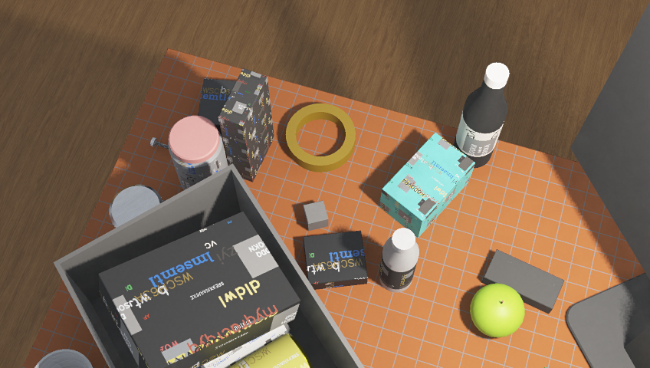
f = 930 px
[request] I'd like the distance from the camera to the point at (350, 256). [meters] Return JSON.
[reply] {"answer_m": 1.32}
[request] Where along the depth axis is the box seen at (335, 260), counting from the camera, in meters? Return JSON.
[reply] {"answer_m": 1.32}
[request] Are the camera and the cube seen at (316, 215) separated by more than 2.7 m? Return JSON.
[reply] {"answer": false}
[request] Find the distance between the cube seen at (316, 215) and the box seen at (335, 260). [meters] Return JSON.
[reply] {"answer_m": 0.07}
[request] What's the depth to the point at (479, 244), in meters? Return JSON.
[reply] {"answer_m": 1.36}
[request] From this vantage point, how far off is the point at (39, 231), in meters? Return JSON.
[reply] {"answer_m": 2.27}
